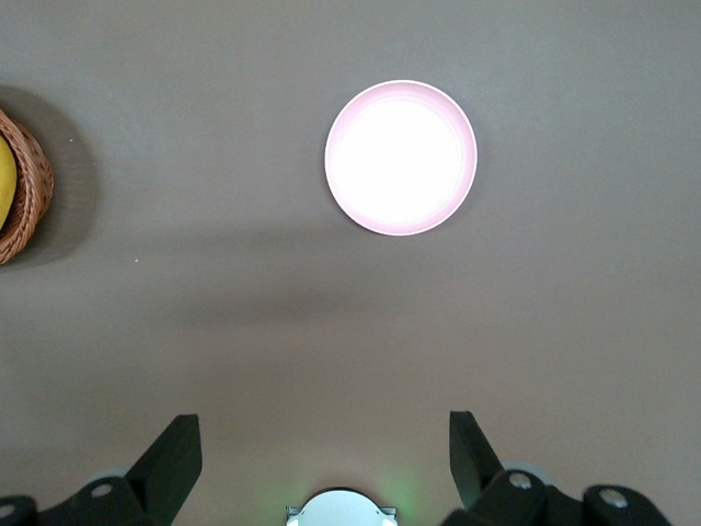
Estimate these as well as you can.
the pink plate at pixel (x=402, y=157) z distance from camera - 22.0 inches
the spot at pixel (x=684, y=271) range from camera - 23.2 inches
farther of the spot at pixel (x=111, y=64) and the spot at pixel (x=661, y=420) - The spot at pixel (x=661, y=420)
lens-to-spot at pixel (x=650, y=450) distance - 25.9 inches
